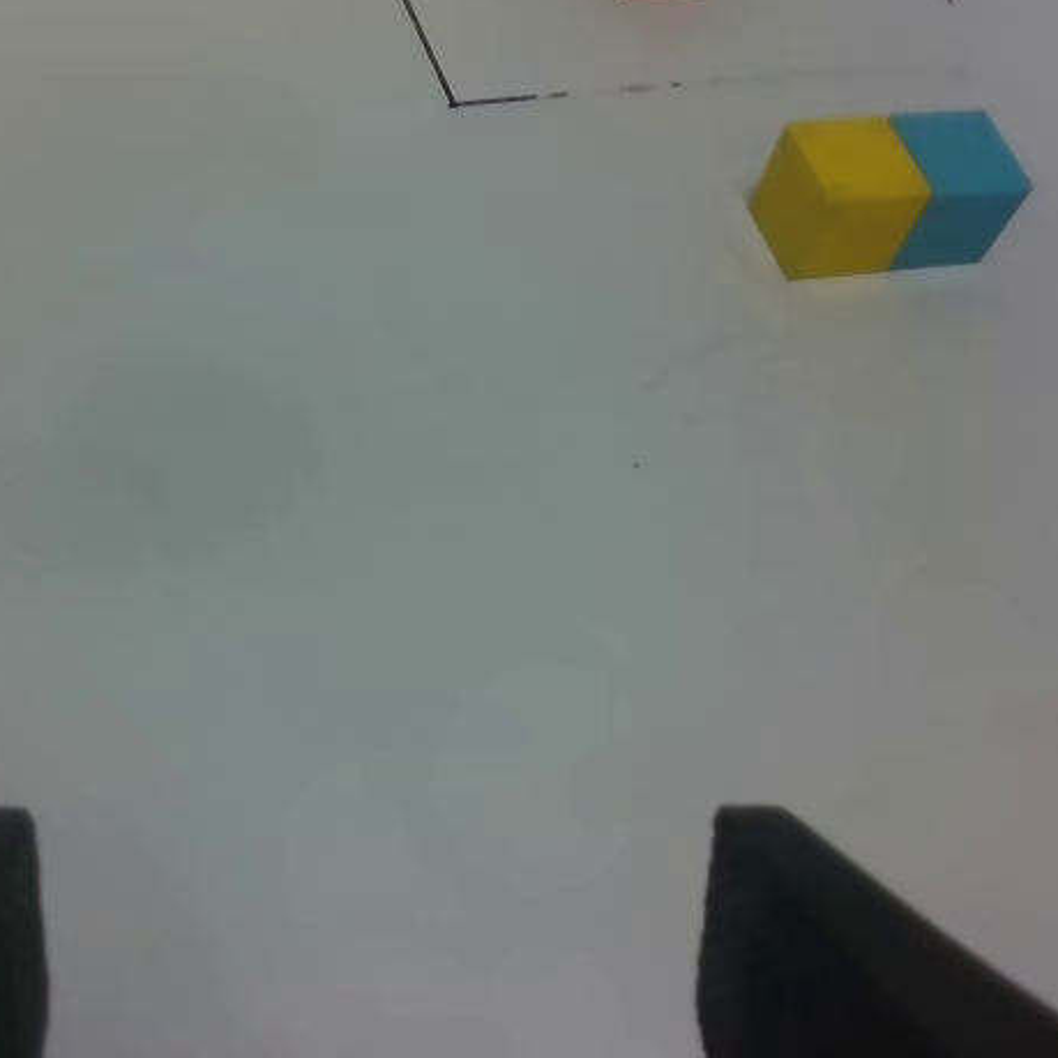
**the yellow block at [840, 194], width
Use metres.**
Just about 0.059 m.

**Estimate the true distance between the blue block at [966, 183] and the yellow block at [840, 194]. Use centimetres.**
Roughly 4.5 cm in a straight line.

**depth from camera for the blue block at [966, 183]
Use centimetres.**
Close to 46.7 cm.

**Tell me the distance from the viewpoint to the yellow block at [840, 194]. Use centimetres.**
I'd estimate 45.9 cm.

